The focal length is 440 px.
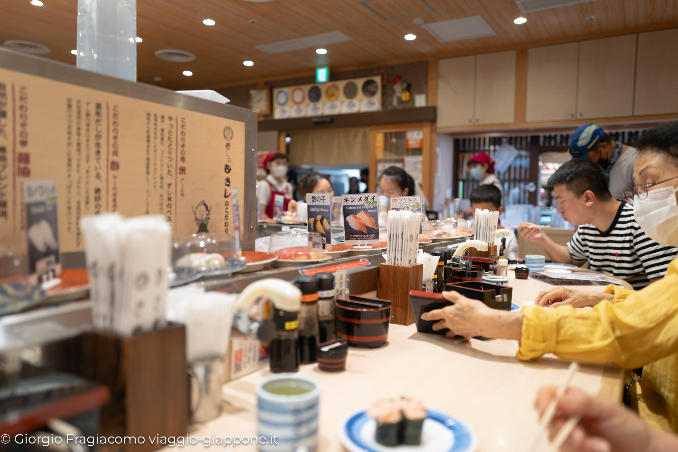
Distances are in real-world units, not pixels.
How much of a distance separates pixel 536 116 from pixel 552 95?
0.30 metres

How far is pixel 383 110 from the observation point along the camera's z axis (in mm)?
6551

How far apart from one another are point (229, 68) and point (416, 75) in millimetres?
3006

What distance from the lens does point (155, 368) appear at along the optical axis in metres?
0.70

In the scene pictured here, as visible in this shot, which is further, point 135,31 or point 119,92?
point 135,31

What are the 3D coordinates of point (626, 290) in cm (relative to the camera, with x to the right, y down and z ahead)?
(103, 23, 158)

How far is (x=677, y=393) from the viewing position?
1262mm

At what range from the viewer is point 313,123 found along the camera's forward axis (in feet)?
23.3

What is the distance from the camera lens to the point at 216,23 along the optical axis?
16.9 ft

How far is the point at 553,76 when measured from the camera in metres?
5.42

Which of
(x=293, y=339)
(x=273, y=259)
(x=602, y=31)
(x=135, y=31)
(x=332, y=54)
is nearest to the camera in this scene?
(x=293, y=339)

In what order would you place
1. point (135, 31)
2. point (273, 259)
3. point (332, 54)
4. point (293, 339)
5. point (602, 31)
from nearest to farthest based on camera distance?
point (293, 339), point (273, 259), point (135, 31), point (602, 31), point (332, 54)

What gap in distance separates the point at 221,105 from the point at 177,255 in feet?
1.95

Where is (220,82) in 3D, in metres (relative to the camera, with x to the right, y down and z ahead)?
(-2.16, -2.62, 8.02)

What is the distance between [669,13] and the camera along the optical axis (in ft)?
14.8

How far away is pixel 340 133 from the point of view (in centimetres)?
710

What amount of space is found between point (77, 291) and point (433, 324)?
3.10 feet

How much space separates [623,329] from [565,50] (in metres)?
5.31

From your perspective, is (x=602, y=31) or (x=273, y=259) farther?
(x=602, y=31)

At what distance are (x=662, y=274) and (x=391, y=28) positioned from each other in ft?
13.1

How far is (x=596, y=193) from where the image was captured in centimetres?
268

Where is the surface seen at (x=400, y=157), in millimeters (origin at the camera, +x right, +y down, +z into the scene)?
(920, -1018, 6551)

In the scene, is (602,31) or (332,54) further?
(332,54)
